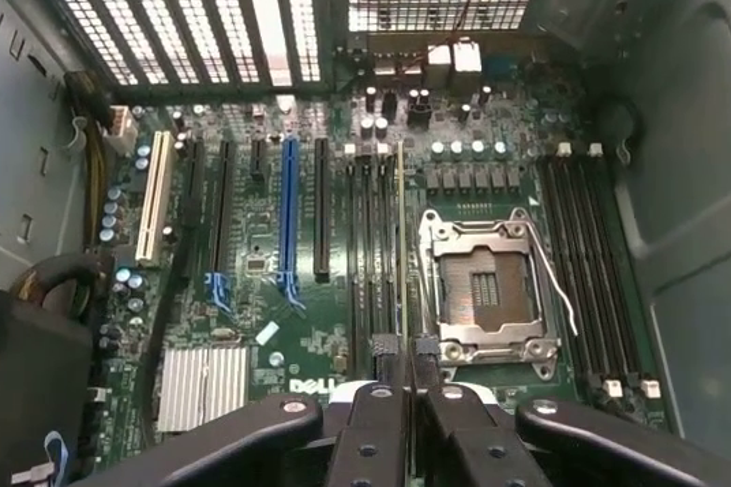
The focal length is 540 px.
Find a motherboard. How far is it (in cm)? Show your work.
Location: (446, 214)
Edges: (113, 281), (623, 244)
Size in pixels = sqrt((623 - 113)^2 + (281 - 244)^2) = 511 px
True size ≈ 30.8 cm
Depth = focal length * true size / size in pixels = 540 * 30.8 / 511 = 32.5 cm
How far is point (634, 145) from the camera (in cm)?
33.0
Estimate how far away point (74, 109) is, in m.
0.316
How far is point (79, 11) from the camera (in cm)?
29.9
